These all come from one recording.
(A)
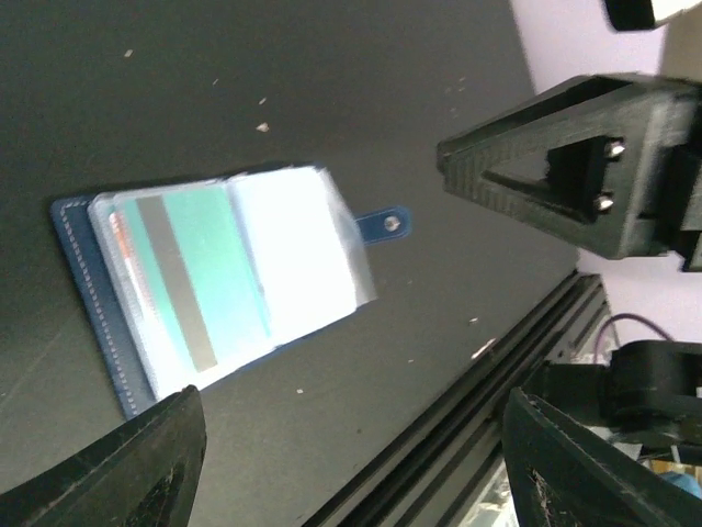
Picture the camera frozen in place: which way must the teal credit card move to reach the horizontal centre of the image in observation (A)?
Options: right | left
right

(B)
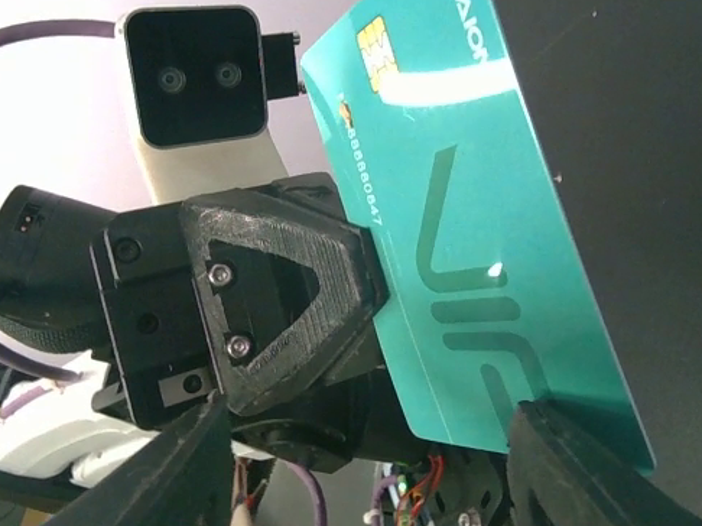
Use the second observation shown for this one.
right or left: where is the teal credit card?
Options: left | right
right

